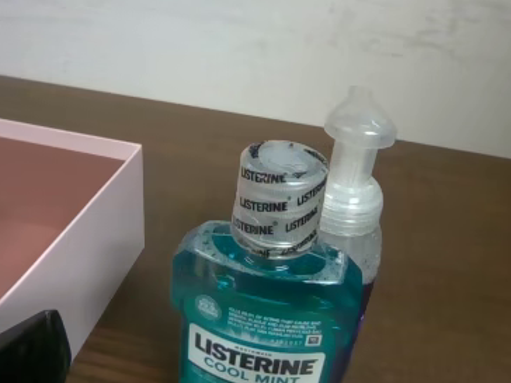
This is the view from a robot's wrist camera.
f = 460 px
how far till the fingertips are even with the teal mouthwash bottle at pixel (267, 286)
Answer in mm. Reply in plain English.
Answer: Approximately 58 mm.
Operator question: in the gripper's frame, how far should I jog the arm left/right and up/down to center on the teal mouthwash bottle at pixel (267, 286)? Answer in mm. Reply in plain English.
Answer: Move 7 mm left and 34 mm down.
